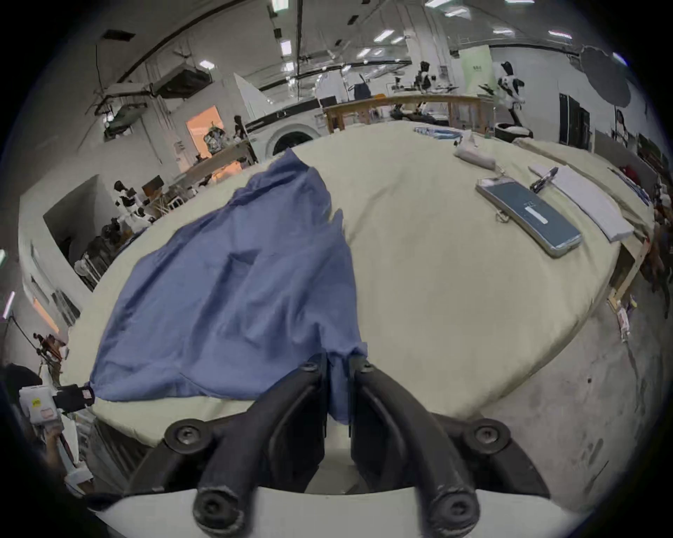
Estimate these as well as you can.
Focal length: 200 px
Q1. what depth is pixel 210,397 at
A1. 0.116 meters from the camera.

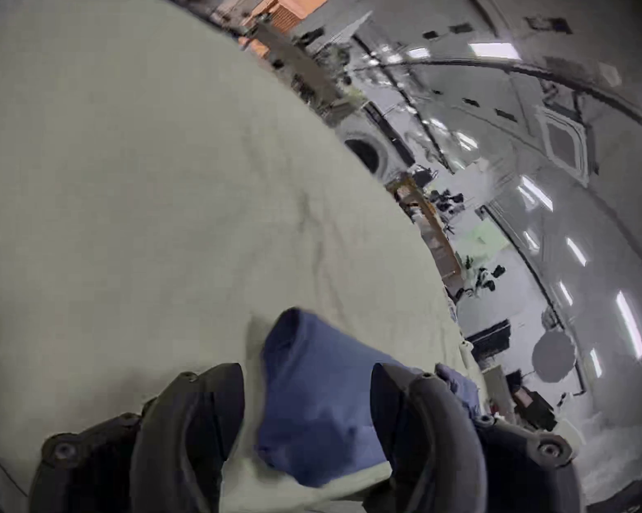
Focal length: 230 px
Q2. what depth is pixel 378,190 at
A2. 0.973 meters from the camera.

